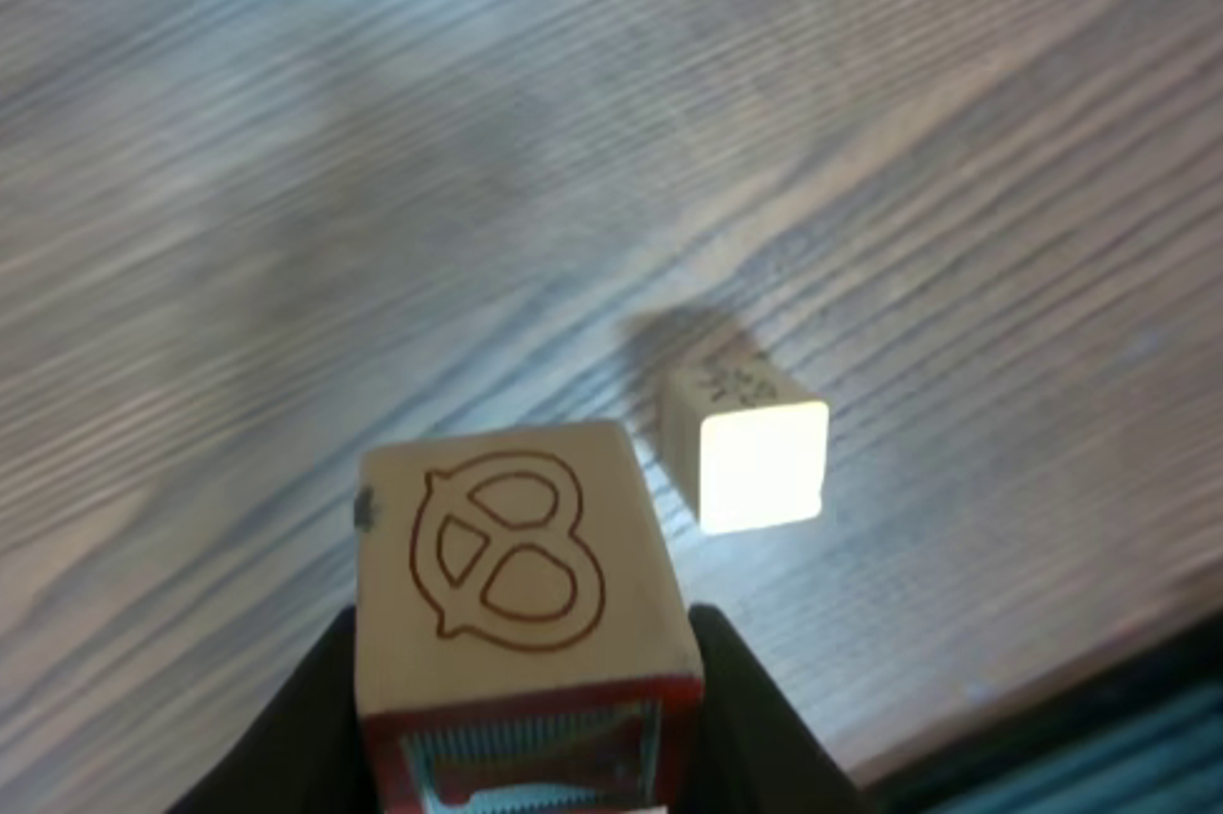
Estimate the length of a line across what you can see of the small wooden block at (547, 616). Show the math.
True size ≈ 3.0 cm
Opposite edges: (358, 620), (685, 614)
Size in the image = √((685 − 358)² + (620 − 614)²) = 327 px
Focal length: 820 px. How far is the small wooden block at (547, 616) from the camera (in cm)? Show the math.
Distance from the camera = focal length × true size ÷ size in the image = 820 × 3.0 ÷ 327 = 7.5 cm
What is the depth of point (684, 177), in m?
0.19
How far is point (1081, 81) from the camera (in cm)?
19.6
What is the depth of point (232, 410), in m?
0.19
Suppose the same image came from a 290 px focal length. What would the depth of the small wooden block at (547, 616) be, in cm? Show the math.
Distance from the camera = focal length × true size ÷ size in the image = 290 × 3.0 ÷ 327 = 2.7 cm
